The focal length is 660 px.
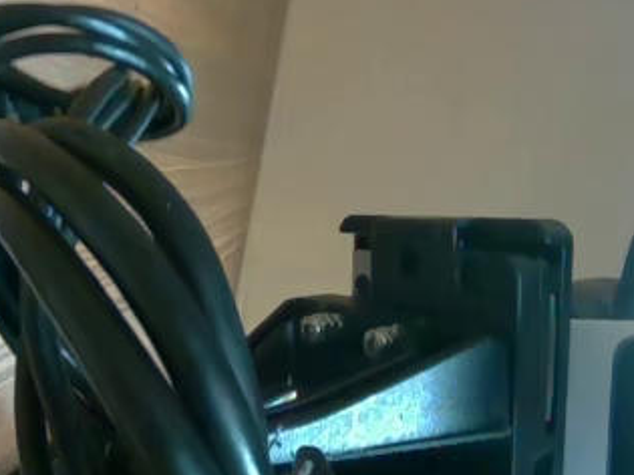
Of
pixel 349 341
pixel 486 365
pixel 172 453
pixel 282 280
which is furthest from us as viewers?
pixel 282 280

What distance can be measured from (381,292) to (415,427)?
0.051 m

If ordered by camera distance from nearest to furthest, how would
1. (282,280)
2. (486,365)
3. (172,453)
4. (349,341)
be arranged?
1. (172,453)
2. (486,365)
3. (349,341)
4. (282,280)

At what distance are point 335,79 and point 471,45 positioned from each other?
0.626ft

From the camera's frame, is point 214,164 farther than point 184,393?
Yes

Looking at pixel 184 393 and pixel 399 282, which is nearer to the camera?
pixel 184 393

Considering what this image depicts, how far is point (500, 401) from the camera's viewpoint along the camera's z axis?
0.141 metres

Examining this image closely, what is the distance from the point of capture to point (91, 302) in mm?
71

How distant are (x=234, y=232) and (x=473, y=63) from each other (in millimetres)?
402

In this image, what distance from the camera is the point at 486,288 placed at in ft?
0.499

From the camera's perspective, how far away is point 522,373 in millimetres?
141

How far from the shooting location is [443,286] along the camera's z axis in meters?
0.164

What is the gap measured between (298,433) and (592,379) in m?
0.070

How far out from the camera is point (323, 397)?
0.125 metres

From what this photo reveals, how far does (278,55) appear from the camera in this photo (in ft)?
3.076

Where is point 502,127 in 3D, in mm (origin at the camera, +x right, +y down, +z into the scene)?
(251, -150, 917)

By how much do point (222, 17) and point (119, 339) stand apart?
670 mm

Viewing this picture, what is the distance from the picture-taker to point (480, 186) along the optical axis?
0.932m

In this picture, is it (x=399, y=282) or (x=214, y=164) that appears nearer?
(x=399, y=282)

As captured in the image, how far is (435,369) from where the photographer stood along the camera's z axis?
0.131 m

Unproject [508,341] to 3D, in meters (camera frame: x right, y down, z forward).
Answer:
(0.041, 0.022, 0.143)

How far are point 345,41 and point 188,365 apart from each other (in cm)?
91.4

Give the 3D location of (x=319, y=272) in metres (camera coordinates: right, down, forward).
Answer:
(0.001, 0.053, 0.986)
